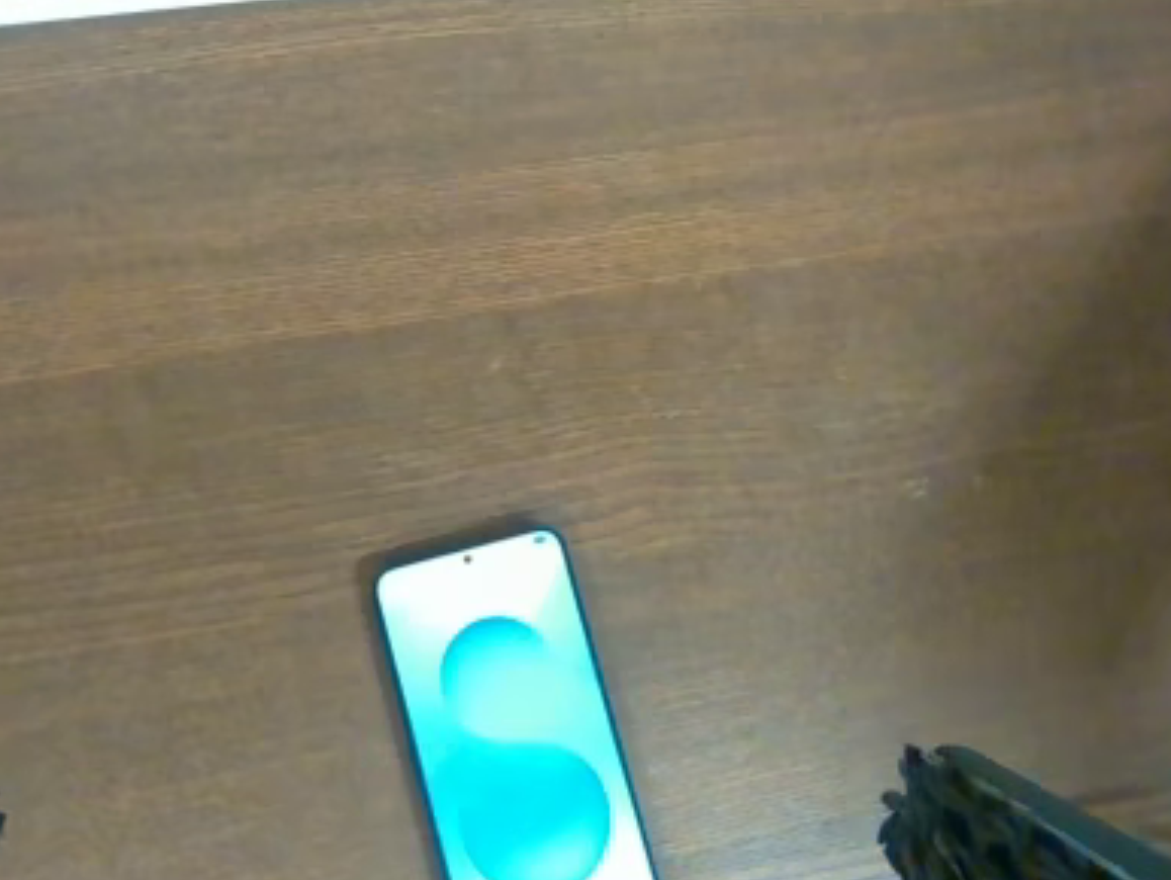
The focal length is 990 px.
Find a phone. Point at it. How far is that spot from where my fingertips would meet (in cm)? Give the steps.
Where the fingertips would meet: at (450, 791), depth ~ 9.5 cm
Phone: at (502, 693), depth ~ 36.6 cm
Forward = object depth - fingertip depth = 36.6 - 9.5 = 27.1 cm
Right of the fingertips ~ 1.6 cm
Down from the fingertips ~ 5.9 cm
Distance = sqrt(forward**2 + right**2 + down**2) = sqrt(27.1**2 + 1.6**2 + 5.9**2) = 27.8 cm
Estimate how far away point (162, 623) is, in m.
0.365
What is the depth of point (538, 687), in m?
0.368
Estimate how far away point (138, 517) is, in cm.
37.1
